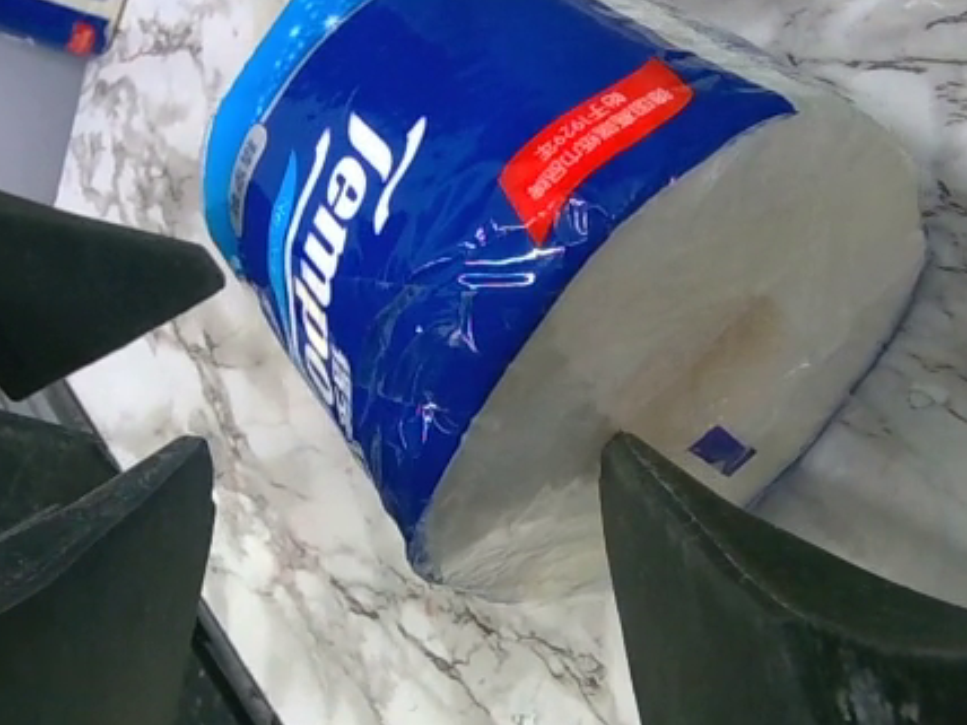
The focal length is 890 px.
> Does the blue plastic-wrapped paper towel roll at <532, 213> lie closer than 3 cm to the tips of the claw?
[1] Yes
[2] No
2
